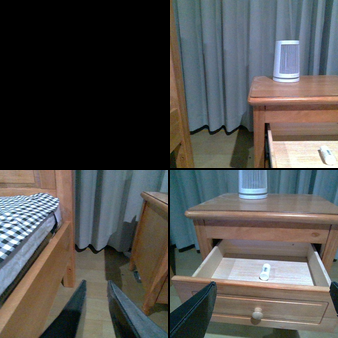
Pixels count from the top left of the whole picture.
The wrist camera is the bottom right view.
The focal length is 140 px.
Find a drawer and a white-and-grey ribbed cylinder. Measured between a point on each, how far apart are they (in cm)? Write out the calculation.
Drawer: pixel (236, 285), depth ≈ 28.5 cm
White-and-grey ribbed cylinder: pixel (253, 184), depth ≈ 56.2 cm
Gap across the image ≈ 35.0 cm
Depth gap = 56.2 - 28.5 = 27.7 cm
Total distance = sqrt(gap across the image^2 + depth gap^2) = sqrt(35.0^2 + 27.7^2) = 44.6 cm
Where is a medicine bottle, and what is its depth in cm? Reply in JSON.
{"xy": [265, 271], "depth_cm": 47.8}
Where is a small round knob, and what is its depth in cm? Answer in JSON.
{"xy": [257, 313], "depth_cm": 31.6}
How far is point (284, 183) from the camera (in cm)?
87.8
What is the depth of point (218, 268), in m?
0.501
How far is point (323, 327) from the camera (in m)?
0.336
